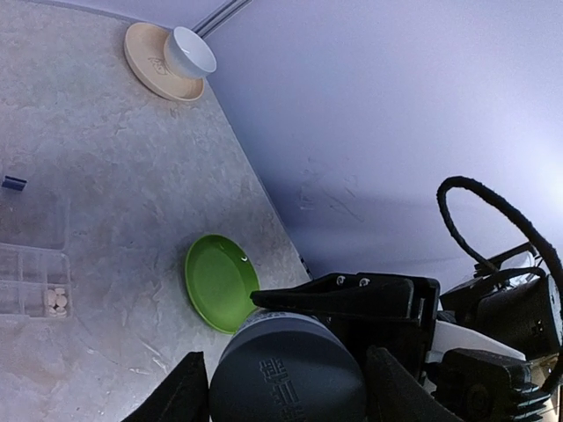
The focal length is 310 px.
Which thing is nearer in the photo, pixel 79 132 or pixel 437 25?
pixel 79 132

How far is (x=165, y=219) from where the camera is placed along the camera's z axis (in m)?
0.411

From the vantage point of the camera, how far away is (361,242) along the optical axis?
720 millimetres

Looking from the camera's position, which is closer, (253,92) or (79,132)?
(79,132)

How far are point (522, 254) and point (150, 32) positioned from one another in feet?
2.548

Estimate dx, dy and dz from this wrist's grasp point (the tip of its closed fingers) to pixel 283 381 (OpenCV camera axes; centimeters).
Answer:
(-0.1, -0.1, -1.3)

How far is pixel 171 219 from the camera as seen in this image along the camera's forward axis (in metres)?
0.420

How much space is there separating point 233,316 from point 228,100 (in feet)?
1.813

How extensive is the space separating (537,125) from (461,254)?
0.345 m

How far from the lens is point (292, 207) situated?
0.766 meters

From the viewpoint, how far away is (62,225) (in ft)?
0.898

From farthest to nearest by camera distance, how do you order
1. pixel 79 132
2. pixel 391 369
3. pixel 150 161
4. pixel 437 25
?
pixel 437 25
pixel 150 161
pixel 79 132
pixel 391 369

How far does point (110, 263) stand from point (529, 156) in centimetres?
77.6

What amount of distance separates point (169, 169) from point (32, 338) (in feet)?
1.042

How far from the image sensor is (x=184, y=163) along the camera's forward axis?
1.614ft

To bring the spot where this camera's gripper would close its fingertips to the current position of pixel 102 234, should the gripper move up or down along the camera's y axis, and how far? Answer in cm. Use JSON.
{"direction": "up", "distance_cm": 2.5}

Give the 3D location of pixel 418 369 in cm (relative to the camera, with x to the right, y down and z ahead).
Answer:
(7.4, 8.7, 14.4)

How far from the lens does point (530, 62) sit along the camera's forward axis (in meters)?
0.462

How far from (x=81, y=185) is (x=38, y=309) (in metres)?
0.155

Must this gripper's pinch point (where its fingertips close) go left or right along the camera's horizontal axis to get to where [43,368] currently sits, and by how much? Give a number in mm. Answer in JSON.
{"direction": "left", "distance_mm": 216}

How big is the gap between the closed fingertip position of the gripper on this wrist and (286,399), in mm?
15

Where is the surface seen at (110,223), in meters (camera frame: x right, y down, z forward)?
(-0.204, 0.014, 0.330)

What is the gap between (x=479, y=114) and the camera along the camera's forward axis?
545mm

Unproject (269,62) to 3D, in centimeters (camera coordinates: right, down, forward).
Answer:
(-3.1, -36.0, 69.4)

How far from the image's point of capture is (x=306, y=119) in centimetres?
69.7

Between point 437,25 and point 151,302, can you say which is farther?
point 437,25

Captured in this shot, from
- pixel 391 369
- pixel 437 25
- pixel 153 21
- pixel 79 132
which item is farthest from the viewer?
pixel 153 21
